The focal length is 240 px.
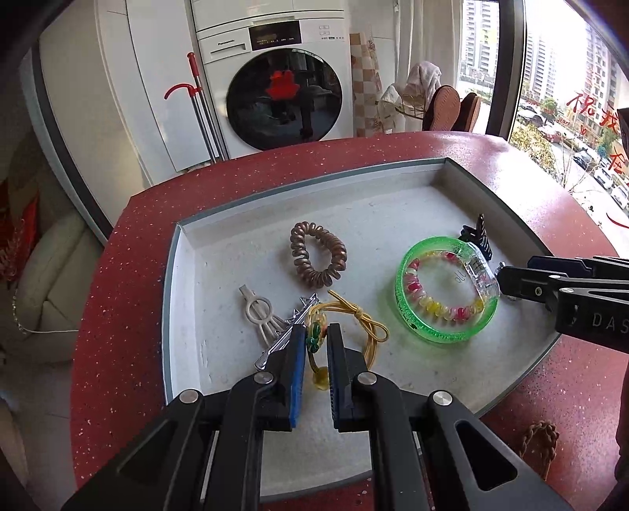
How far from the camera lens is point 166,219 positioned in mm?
259

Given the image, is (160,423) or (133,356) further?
(133,356)

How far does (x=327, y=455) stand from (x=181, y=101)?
1.134m

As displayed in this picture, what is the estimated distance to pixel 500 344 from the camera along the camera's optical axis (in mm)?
129

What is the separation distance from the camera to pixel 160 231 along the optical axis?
0.803 ft

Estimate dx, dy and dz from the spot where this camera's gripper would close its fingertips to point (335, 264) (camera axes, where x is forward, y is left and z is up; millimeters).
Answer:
(35, -13, 38)

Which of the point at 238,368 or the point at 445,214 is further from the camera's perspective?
the point at 445,214

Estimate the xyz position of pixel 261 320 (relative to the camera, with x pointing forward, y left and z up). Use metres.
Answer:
(0.158, 0.038, -0.035)

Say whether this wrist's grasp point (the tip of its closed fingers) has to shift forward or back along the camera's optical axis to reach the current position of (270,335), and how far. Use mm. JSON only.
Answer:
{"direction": "forward", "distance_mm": 21}

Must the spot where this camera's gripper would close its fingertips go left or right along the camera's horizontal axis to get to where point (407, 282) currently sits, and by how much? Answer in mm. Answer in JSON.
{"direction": "right", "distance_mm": 62}

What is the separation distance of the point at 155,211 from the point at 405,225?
0.315 metres

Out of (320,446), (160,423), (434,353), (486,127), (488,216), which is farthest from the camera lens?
(486,127)

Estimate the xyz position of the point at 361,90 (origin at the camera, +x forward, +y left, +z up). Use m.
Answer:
(0.913, -0.208, 0.848)

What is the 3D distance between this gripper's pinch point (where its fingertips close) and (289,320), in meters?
0.031

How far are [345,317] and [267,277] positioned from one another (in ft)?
0.219

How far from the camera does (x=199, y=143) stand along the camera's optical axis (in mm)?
874

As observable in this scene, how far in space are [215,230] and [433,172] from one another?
0.235m

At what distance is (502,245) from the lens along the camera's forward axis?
0.181m

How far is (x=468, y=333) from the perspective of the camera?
0.128 m

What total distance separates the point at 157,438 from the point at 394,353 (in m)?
0.132

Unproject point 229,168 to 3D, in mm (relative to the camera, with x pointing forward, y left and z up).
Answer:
(315, 127, 147)

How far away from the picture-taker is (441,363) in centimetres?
13.0

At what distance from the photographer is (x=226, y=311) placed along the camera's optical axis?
6.62 inches

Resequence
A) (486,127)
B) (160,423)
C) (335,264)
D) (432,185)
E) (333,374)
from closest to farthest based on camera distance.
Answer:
(160,423), (333,374), (335,264), (432,185), (486,127)

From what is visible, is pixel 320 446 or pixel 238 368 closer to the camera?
pixel 320 446

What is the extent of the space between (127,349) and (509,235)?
0.361 meters

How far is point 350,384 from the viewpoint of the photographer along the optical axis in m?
0.075
